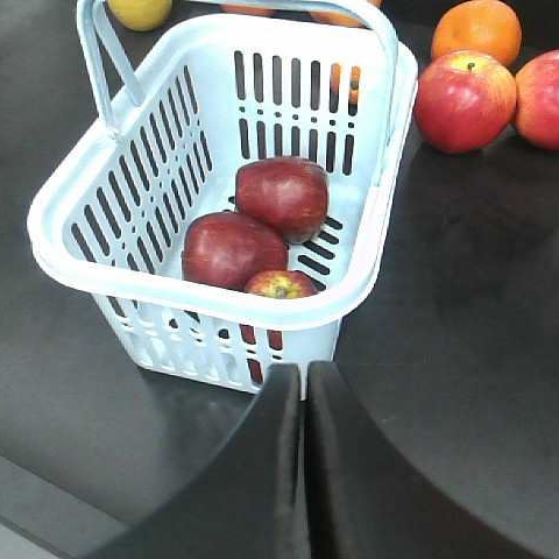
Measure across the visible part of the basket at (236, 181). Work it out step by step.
Actual span ~ 19.7 cm
Edge pixels: (73, 147), (389, 213)
Span in pixels = sqrt((389 - 73)**2 + (213 - 147)**2) = 323 px
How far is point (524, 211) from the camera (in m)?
0.530
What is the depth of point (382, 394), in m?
0.411
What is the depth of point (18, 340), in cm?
44.1
